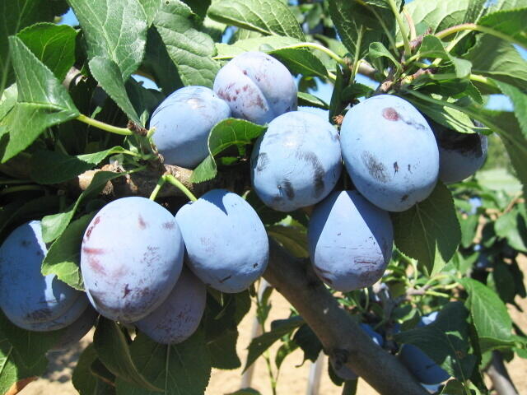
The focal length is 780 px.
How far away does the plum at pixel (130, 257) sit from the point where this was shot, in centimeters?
33 centimeters
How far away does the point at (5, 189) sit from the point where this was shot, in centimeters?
37 centimeters
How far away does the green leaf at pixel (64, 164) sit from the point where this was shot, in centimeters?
35 centimeters
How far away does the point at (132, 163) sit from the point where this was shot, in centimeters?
36 centimeters
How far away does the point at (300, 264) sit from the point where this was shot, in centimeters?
46 centimeters
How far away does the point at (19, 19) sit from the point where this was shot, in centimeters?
36 centimeters
